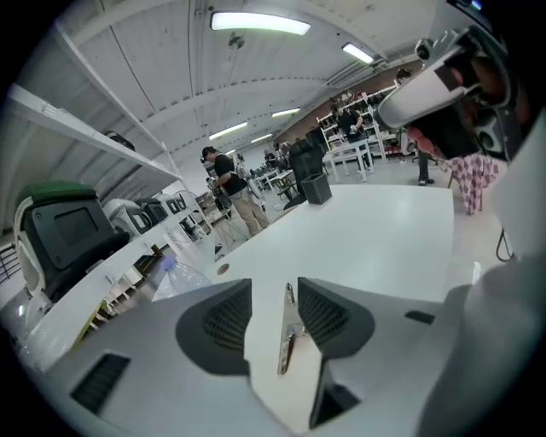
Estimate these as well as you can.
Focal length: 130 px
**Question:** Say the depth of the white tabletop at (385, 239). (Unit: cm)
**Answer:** around 25.4 centimeters

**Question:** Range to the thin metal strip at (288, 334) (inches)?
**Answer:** around 7.2 inches

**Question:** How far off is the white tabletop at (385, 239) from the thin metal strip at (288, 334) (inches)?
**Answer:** around 11.7 inches

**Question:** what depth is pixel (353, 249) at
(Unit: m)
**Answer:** around 0.283 meters

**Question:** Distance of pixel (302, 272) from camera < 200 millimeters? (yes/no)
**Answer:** no

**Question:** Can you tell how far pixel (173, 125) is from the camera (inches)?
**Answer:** around 76.0 inches

